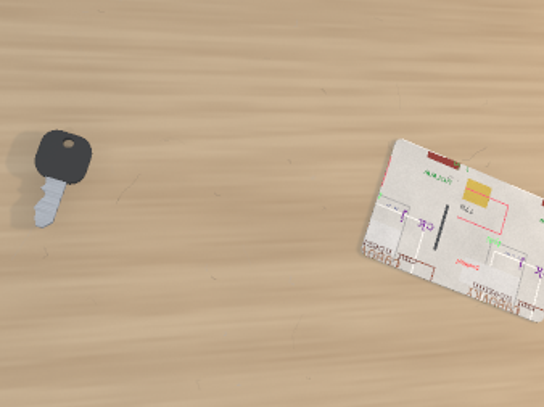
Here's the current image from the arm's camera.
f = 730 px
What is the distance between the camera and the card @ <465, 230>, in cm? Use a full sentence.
The distance between the lens and the card @ <465, 230> is 30.8 cm.
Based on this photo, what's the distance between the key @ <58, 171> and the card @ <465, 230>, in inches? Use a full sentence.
The distance separating the key @ <58, 171> and the card @ <465, 230> is roughly 6.5 in.
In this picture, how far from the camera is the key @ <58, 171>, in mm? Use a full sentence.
Measured from the camera, the key @ <58, 171> is 279 mm away.
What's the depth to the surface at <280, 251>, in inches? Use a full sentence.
From the lens, the surface at <280, 251> is about 11.5 in away.
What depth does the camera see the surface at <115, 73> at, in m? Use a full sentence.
The surface at <115, 73> lies at roughly 0.296 m from the camera.
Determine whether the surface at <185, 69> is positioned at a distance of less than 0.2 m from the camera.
No
